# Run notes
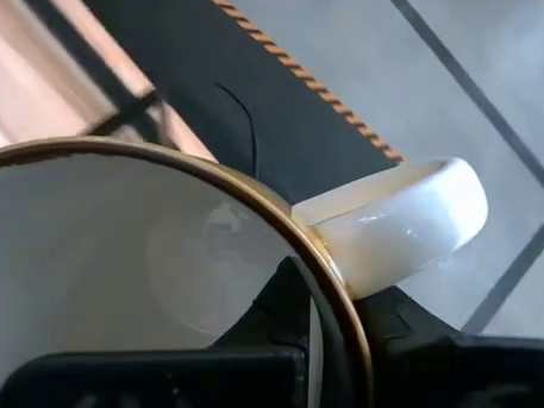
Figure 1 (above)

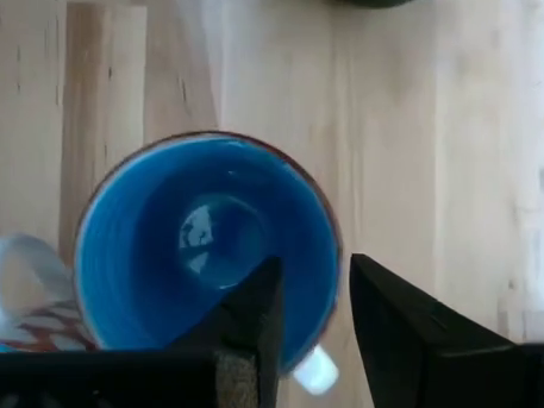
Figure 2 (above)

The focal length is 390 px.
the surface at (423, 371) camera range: 62 mm
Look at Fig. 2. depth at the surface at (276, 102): 232 mm
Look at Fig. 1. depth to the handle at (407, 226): 92 mm
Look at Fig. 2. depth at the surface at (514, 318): 243 mm
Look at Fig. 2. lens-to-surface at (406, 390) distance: 68 mm
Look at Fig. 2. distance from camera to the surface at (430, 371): 59 mm
